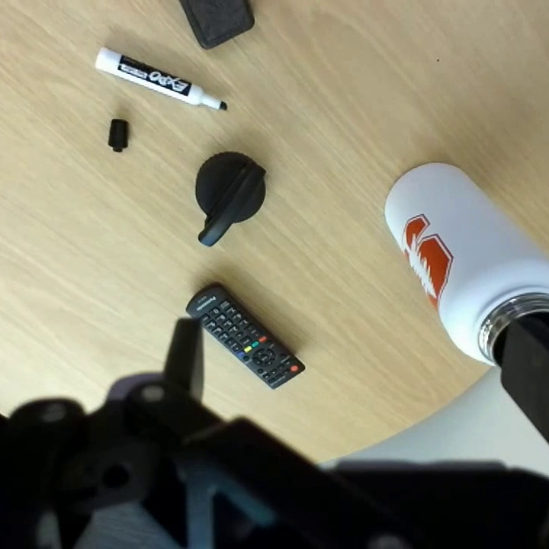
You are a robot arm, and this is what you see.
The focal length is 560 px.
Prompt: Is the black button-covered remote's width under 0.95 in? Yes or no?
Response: no

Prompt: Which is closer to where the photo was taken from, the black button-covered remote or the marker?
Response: It's the marker.

